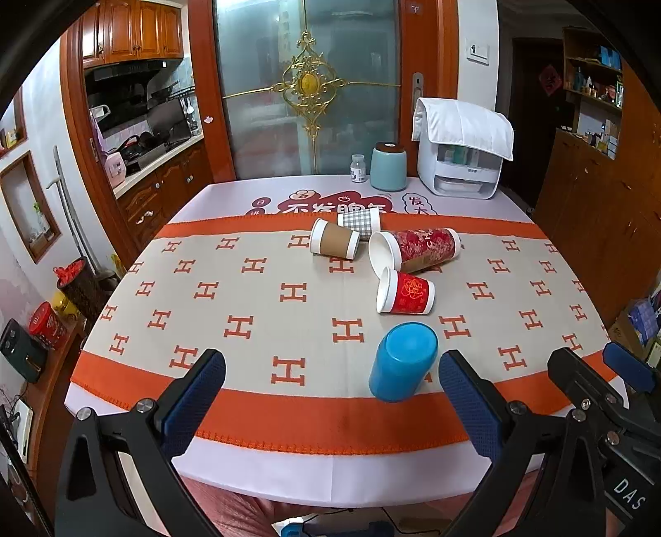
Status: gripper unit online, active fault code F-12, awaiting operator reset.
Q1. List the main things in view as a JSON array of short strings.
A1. ["blue cup", "paper cups", "orange-and-cream tablecloth", "teal canister", "small white bottle", "white container with a cloth on top", "glass door with gold ornament", "wooden cabinets", "black gripper jaws"]

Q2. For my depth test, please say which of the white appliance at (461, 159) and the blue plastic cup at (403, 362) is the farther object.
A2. white appliance

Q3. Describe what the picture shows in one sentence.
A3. A pair of two-jawed black grippers is held over a table with an orange-and-cream cloth, where a blue cup and several paper cups sit in front of a wood-framed glass door, with a kitchen to the left.

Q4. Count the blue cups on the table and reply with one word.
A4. One

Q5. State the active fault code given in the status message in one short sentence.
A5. The active fault code is F-12.

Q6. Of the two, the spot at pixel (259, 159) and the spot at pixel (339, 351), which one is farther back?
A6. spot at pixel (259, 159)

